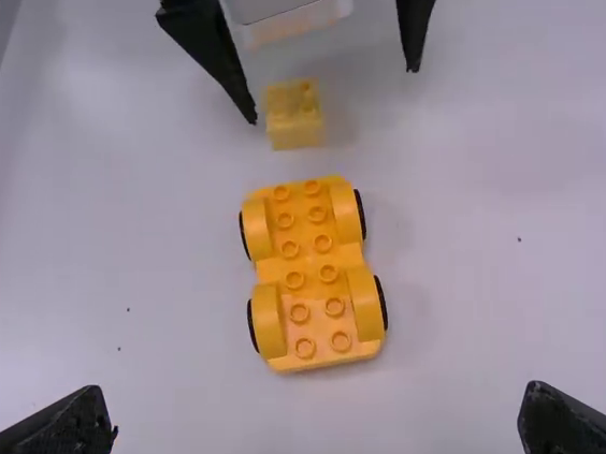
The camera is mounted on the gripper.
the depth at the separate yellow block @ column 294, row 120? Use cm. 23.7cm
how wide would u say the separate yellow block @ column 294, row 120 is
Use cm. 3.2cm
